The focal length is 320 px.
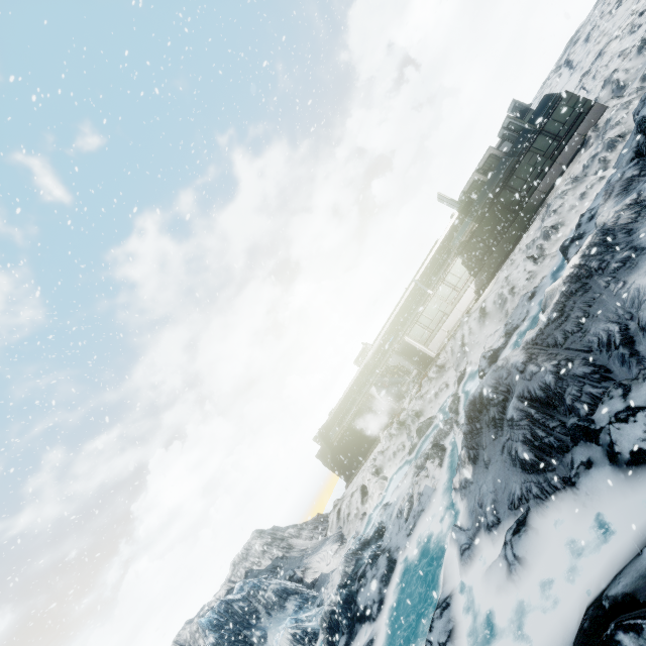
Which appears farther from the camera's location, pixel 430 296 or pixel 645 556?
pixel 430 296

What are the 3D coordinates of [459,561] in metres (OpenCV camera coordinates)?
(3.59, 6.26, 8.48)

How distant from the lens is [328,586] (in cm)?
1798

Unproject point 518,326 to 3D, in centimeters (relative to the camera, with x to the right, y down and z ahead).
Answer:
(902, 16, 1491)

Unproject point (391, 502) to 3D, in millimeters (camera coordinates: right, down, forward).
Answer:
(3678, 9672, 17438)

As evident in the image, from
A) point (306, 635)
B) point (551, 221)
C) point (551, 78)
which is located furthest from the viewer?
point (551, 78)

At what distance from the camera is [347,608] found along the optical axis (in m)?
12.4

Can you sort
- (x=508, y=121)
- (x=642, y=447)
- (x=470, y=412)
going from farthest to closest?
(x=508, y=121), (x=470, y=412), (x=642, y=447)

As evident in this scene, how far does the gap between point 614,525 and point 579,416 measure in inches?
79.2

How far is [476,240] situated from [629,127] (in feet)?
28.9

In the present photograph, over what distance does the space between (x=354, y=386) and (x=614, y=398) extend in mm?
24216

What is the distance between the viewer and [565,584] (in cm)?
569

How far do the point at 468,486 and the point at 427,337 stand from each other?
50.6 feet

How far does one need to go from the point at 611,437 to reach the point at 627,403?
2.33 feet

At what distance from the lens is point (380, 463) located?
22.4 metres

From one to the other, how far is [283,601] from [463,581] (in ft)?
54.6

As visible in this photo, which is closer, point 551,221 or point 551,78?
point 551,221

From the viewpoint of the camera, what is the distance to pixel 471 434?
33.7 ft

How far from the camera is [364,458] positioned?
27.4m

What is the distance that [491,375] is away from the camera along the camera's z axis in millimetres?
10008

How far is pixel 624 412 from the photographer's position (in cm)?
594

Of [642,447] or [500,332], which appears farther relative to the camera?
[500,332]

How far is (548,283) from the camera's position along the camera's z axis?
14.9 m
